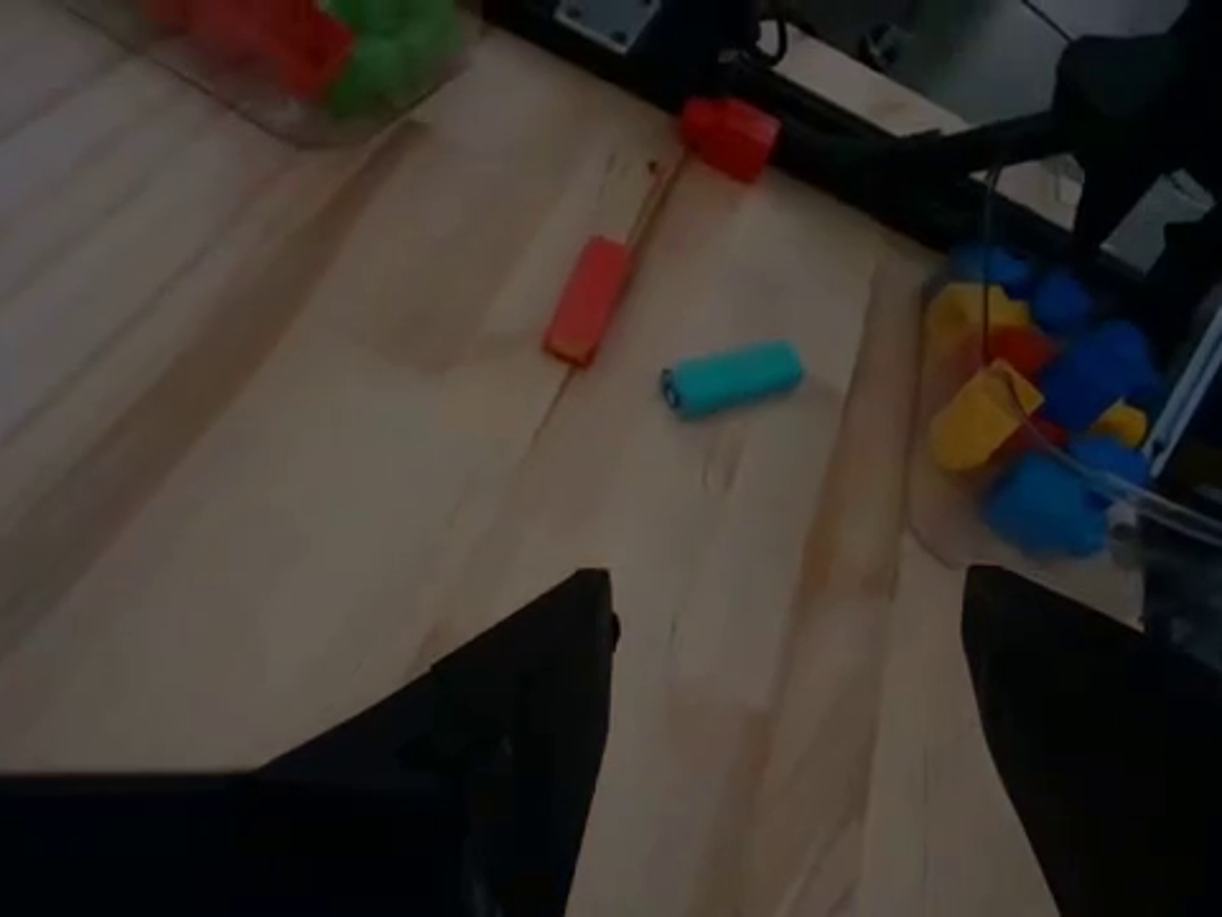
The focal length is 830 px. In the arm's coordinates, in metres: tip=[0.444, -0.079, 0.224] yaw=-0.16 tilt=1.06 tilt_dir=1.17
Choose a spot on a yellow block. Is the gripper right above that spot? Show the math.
Yellow block: at (976, 424)
Spot straight below the gripper: (496, 900)
Error right in the picture ~ 0.195 m
Error up in the picture ~ 0.221 m
Picture right, in the arm's axes = (cos(yaw), sin(yaw)) = (cos(-0.16), sin(-0.16)) = (0.987, -0.159)
Picture up, in the arm's axes = (-sin(yaw), cos(yaw)) = (0.159, 0.987)
Move = error right * picture right + error up * picture up = 0.195 * (0.987, -0.159) + 0.221 * (0.159, 0.987) = (0.228, 0.187) m
Goal = tip + move = (0.444, -0.079) + (0.228, 0.187) = (0.672, 0.108) m
Length of the move = sqrt(0.228**2 + 0.187**2) = 0.295 m
Lined up (within 0.02 m)? 0.295 >= 0.02, so no
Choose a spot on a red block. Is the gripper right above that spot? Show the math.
Red block: at (602, 271)
Spot straight below the gripper: (496, 900)
Error right in the picture ~ 0.002 m
Error up in the picture ~ 0.285 m
Picture right, in the arm's axes = (cos(yaw), sin(yaw)) = (cos(-0.16), sin(-0.16)) = (0.987, -0.159)
Picture up, in the arm's axes = (-sin(yaw), cos(yaw)) = (0.159, 0.987)
Move = error right * picture right + error up * picture up = 0.002 * (0.987, -0.159) + 0.285 * (0.159, 0.987) = (0.047, 0.281) m
Goal = tip + move = (0.444, -0.079) + (0.047, 0.281) = (0.491, 0.202) m
Length of the move = sqrt(0.047**2 + 0.281**2) = 0.285 m
Lined up (within 0.02 m)? 0.285 >= 0.02, so no
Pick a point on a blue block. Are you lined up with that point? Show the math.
Blue block: at (1060, 304)
Spot straight below the gripper: (496, 900)
Error right in the picture ~ 0.267 m
Error up in the picture ~ 0.325 m
Picture right, in the arm's axes = (cos(yaw), sin(yaw)) = (cos(-0.16), sin(-0.16)) = (0.987, -0.159)
Picture up, in the arm's axes = (-sin(yaw), cos(yaw)) = (0.159, 0.987)
Move = error right * picture right + error up * picture up = 0.267 * (0.987, -0.159) + 0.325 * (0.159, 0.987) = (0.315, 0.278) m
Goal = tip + move = (0.444, -0.079) + (0.315, 0.278) = (0.759, 0.199) m
Length of the move = sqrt(0.315**2 + 0.278**2) = 0.420 m
Lined up (within 0.02 m)? 0.420 >= 0.02, so no
